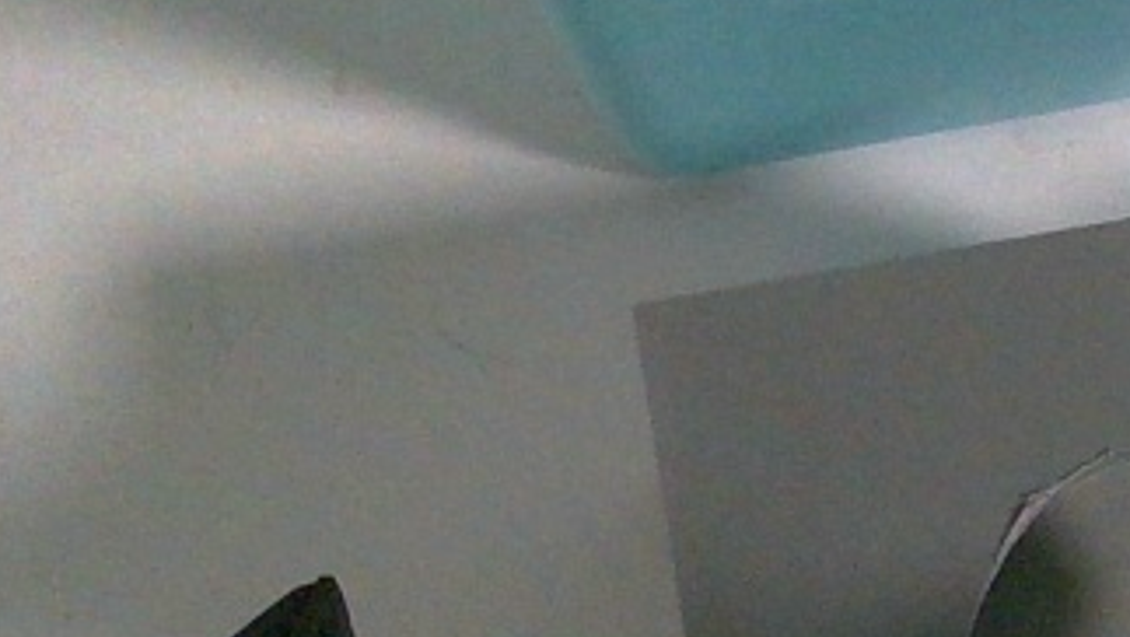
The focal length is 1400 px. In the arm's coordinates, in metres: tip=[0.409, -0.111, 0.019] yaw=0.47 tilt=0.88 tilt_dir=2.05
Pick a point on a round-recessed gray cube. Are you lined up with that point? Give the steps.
Round-recessed gray cube: pixel (841, 495)
Spot straight below the gripper: (876, 614)
Gap right in the image ≈ -0.003 m
Gap up in the image ≈ 0.009 m
Image right, in the arm's axes = (cos(yaw), sin(yaw)) = (cos(0.47), sin(0.47)) = (0.892, 0.453)
Image up, in the arm's axes = (-sin(yaw), cos(yaw)) = (-0.453, 0.892)
Move = gap right × image right + gap up × image up = -0.003 × (0.892, 0.453) + 0.009 × (-0.453, 0.892) = (-0.007, 0.007) m
Target = tip + move = (0.409, -0.111) + (-0.007, 0.007) = (0.402, -0.104) m
Distance to move = √((-0.007)² + 0.007²) = 0.010 m
Lined up (within 0.02 m)? 0.010 < 0.02, so yes
